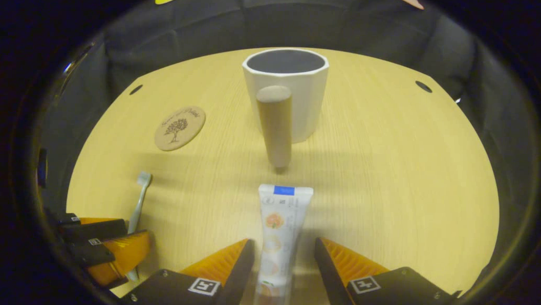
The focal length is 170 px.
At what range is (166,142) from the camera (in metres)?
0.217

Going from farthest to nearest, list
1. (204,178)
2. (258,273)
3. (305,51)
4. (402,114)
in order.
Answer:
(402,114), (204,178), (305,51), (258,273)

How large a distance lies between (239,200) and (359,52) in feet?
1.965

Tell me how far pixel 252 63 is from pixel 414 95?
0.333 meters

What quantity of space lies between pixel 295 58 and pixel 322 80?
0.191 feet

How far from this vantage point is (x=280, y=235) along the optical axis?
0.408 ft

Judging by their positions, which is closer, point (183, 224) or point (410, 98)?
point (183, 224)

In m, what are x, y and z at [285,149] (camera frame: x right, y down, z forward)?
(0.012, -0.003, 0.138)

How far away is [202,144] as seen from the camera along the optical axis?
0.211 m

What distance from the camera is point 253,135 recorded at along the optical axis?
20.9 centimetres

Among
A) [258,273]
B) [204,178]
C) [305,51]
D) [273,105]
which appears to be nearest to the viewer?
[273,105]

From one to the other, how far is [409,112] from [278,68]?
23.3 centimetres

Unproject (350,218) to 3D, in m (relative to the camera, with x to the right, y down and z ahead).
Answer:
(0.079, 0.072, 0.140)

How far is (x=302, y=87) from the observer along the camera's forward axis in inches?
5.16

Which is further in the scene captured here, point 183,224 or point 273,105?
point 183,224

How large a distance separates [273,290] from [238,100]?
27.7 cm

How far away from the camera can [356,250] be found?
120 mm

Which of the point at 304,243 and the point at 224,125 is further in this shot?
the point at 224,125

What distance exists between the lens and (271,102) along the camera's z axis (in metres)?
0.096

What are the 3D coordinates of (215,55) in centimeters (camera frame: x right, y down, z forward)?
(-17.5, -34.2, 41.5)

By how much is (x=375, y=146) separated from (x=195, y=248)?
9.78 inches

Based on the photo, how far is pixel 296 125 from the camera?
171mm

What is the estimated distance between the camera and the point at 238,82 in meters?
0.287
